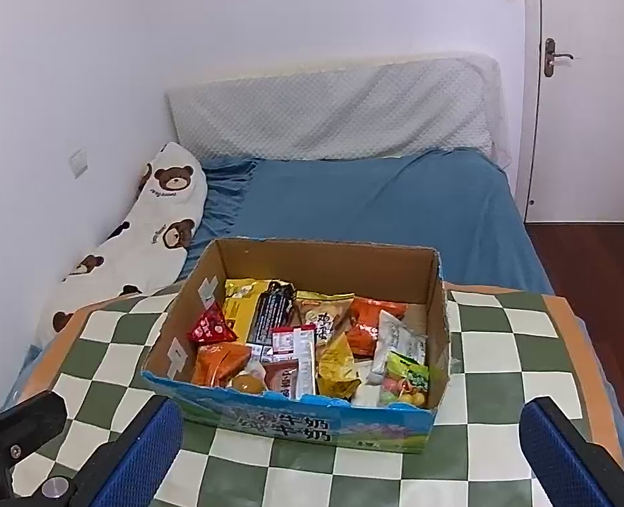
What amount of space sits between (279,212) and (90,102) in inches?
34.46

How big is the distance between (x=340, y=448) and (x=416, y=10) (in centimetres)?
170.6

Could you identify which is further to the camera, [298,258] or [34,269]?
[34,269]

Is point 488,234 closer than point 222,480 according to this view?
No

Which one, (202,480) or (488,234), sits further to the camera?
(488,234)

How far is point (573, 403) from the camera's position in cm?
42.4

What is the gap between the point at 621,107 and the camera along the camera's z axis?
1.52 meters

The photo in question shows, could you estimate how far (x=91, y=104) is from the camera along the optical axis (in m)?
1.34

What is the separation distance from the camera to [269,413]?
1.379 feet

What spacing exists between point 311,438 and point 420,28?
168.7 centimetres

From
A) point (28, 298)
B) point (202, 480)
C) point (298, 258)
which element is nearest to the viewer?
point (202, 480)

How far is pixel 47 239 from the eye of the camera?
1158 millimetres

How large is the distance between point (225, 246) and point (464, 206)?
3.378 ft

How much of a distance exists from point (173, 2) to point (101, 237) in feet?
3.66

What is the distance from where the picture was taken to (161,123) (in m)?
1.83

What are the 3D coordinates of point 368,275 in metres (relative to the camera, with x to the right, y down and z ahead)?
(0.082, 0.032, 0.595)

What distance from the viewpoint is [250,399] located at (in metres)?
0.41

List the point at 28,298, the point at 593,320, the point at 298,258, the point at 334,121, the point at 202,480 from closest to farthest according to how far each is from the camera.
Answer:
the point at 202,480, the point at 298,258, the point at 28,298, the point at 593,320, the point at 334,121

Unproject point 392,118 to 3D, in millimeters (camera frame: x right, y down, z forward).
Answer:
(349, -605, 1737)

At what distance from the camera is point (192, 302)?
0.56 metres

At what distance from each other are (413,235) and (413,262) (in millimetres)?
772

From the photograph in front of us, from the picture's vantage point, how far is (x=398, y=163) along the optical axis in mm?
1723

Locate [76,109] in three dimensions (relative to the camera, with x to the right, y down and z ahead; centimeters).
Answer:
(-87.3, -53.9, 126.7)
